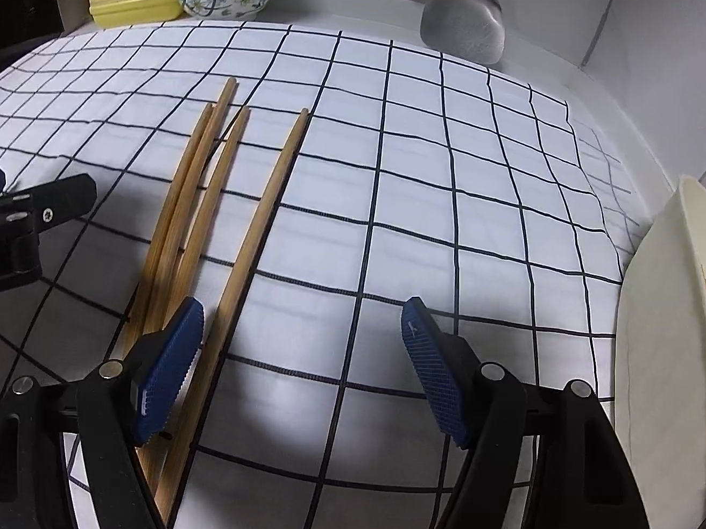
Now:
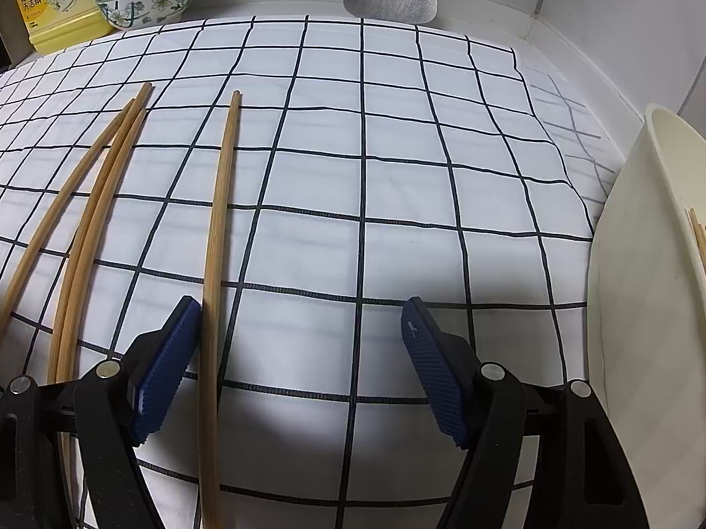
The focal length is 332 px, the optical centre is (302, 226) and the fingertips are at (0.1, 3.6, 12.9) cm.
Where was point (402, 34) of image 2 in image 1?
[475, 74]
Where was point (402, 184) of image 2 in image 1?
[485, 219]
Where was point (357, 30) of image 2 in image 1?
[437, 64]
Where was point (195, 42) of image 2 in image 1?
[282, 46]
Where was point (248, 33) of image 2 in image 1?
[335, 47]
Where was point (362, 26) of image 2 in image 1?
[441, 61]
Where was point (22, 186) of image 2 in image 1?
[94, 161]
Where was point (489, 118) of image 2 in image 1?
[546, 166]
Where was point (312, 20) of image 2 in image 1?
[397, 46]
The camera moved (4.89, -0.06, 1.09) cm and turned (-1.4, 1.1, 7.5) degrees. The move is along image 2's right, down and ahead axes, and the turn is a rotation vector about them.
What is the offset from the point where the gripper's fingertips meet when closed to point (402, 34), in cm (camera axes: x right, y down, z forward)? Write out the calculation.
Same point in image 1: (475, 74)
Lens distortion: too large to triangulate
Estimated depth ~ 23.7 cm
Right of the camera ~ 8.4 cm
Down from the camera ~ -16.3 cm
From the fingertips = (right, down, depth) - fingertips = (8.4, -16.3, 23.7) - (0.1, 3.6, 12.9) = (8.3, -19.9, 10.8) cm
If I closed now, would that point be between the fingertips? no
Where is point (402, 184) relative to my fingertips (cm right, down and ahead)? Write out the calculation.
Same point in image 1: (485, 219)
Lens distortion: too large to triangulate
Estimated depth ~ 15.9 cm
Right of the camera ~ 5.0 cm
Down from the camera ~ -2.1 cm
From the fingertips = (right, down, depth) - fingertips = (5.0, -2.1, 15.9) - (0.1, 3.6, 12.9) = (4.9, -5.7, 3.0) cm
If I closed now, would that point be between the fingertips? no
